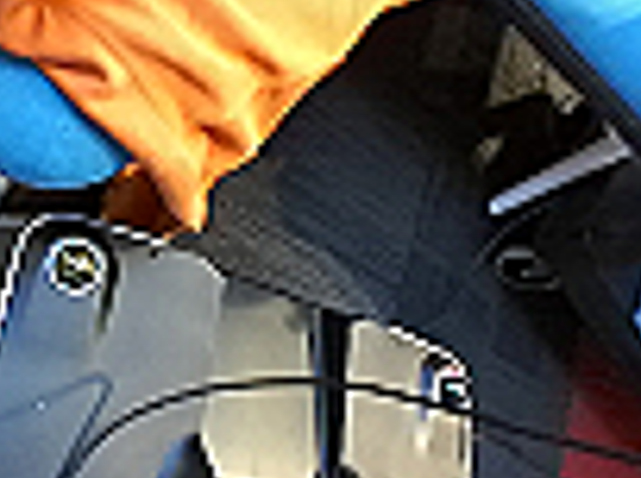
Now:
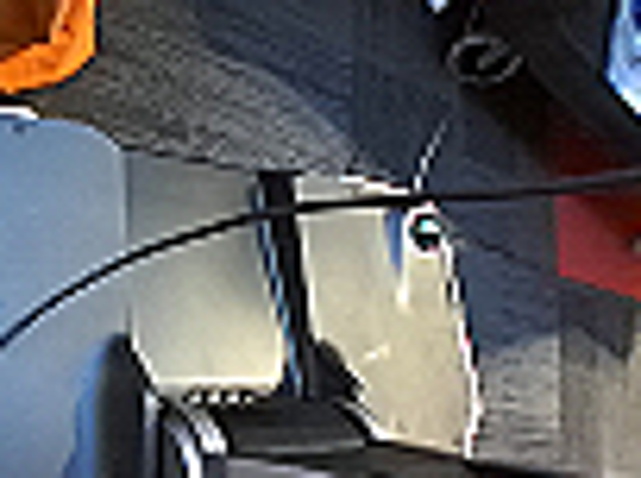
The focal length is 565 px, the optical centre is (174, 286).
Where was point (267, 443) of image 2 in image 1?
out of view
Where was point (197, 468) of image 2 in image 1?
out of view
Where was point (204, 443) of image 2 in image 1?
out of view
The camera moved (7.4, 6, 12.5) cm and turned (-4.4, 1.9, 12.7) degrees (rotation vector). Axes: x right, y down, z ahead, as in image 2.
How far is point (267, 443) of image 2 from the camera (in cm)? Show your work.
Match in image 1: out of view, so can't triangulate
Depth by eye ≈ 37.6 cm
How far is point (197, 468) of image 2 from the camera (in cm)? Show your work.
Match in image 1: out of view, so can't triangulate
Depth by eye ≈ 36.0 cm
